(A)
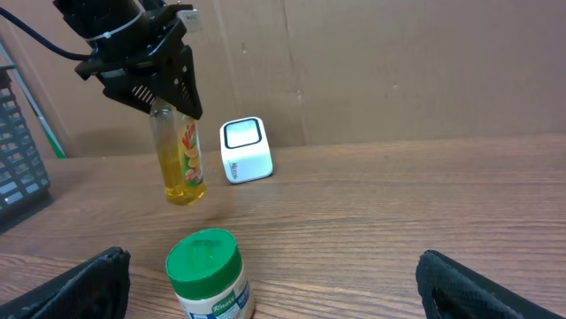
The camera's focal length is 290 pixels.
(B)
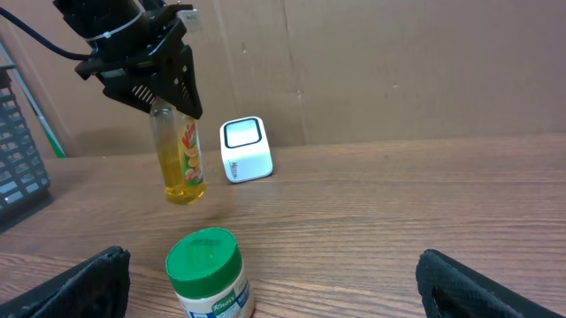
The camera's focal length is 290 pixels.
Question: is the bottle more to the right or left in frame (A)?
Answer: left

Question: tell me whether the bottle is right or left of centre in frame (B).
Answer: left

